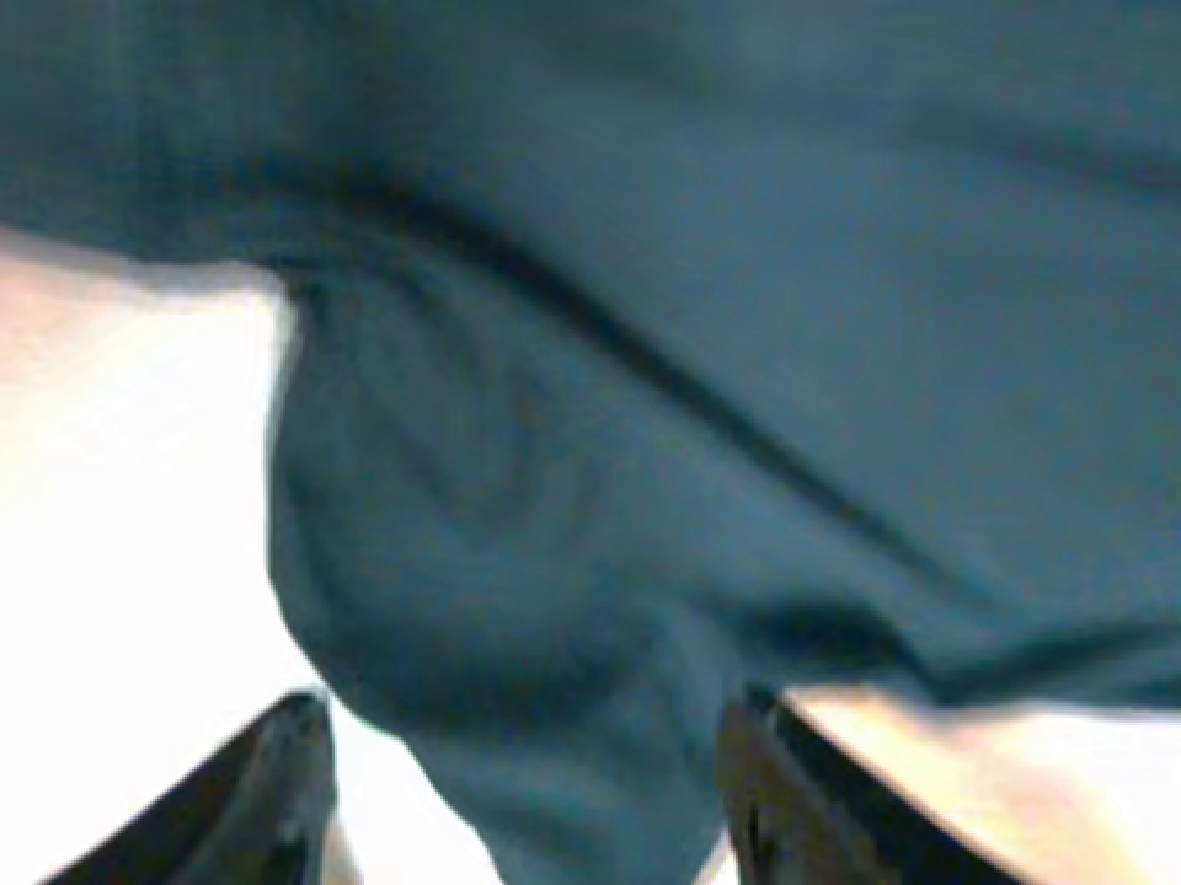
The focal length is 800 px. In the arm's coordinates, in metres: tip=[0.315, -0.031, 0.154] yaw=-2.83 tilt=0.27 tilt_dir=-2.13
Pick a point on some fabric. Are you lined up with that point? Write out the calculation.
Fabric: at (798, 389)
Going straight down, the gripper lands at: (415, 405)
Gap right in the image ~ 0.132 m
Gap up in the image ~ 0.001 m
Image right, in the arm's axes = (cos(yaw), sin(yaw)) = (cos(-2.83), sin(-2.83)) = (-0.952, -0.307)
Image up, in the arm's axes = (-sin(yaw), cos(yaw)) = (0.307, -0.952)
Move = gap right * image right + gap up * image up = 0.132 * (-0.952, -0.307) + 0.001 * (0.307, -0.952) = (-0.125, -0.041) m
New position = tip + move = (0.315, -0.031) + (-0.125, -0.041) = (0.190, -0.072) m
Length of the move = sqrt((-0.125)**2 + (-0.041)**2) = 0.132 m
Lined up (within 0.02 m)? 0.132 >= 0.02, so no
